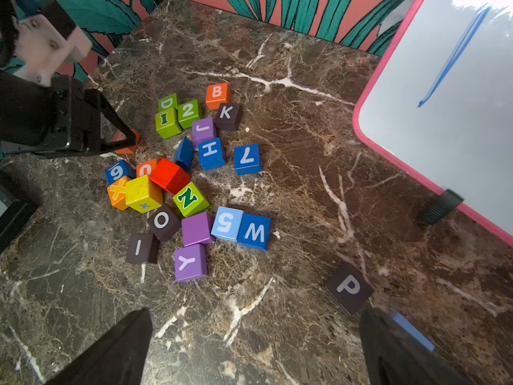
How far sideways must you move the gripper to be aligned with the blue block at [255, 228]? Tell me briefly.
0.1 in to the right, roughly.
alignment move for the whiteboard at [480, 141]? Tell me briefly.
I'd say 6.5 in to the right and 2.1 in up.
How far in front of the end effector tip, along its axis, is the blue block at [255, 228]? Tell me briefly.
Roughly 4.8 in ahead of the tips.
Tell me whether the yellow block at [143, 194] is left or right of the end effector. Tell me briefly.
It's left for the yellow block at [143, 194].
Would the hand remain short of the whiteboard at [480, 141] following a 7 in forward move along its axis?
no
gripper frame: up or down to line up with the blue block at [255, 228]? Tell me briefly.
Go down.
